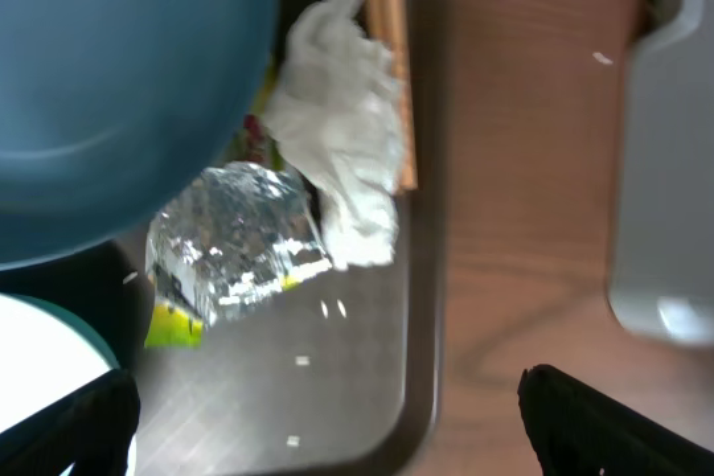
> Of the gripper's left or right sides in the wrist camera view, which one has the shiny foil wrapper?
left
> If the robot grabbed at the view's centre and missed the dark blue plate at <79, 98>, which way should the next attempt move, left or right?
left
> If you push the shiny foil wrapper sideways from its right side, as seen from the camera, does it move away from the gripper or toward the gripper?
away from the gripper
